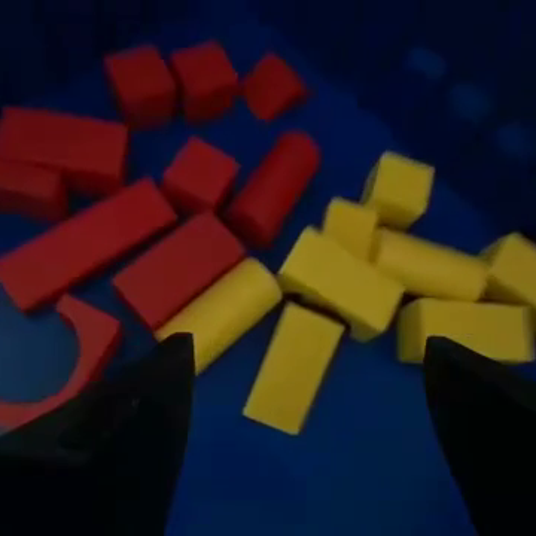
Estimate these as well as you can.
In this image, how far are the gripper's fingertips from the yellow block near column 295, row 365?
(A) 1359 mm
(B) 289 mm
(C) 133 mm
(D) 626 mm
(C) 133 mm
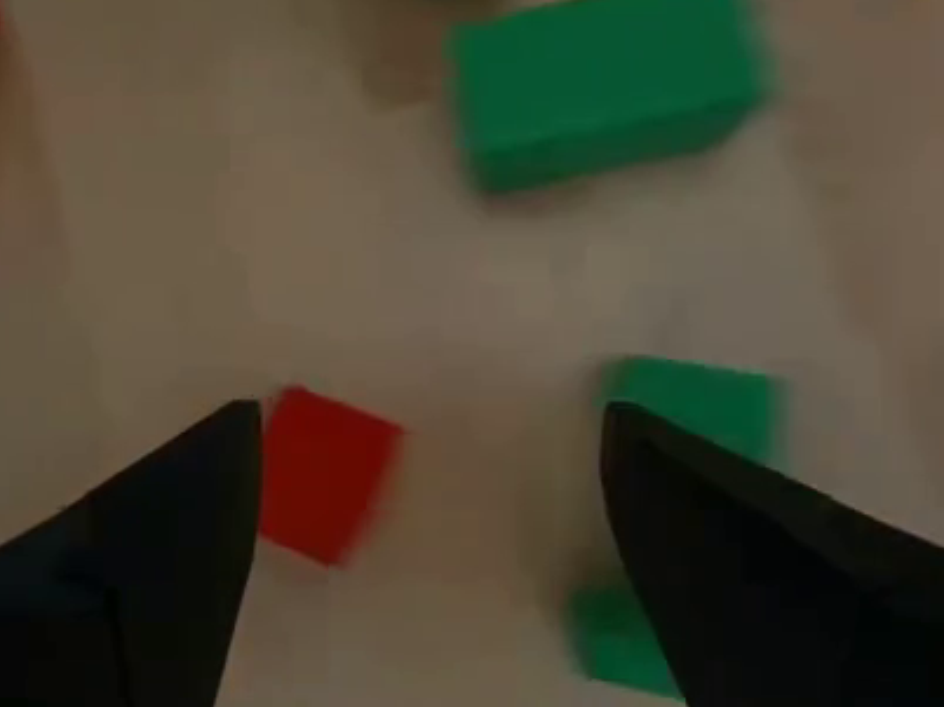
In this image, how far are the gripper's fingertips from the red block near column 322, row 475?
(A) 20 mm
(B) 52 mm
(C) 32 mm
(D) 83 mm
(B) 52 mm
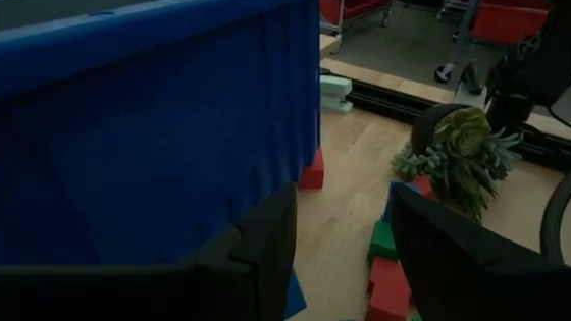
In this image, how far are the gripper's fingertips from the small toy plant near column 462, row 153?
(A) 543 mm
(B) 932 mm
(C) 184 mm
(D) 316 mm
(D) 316 mm
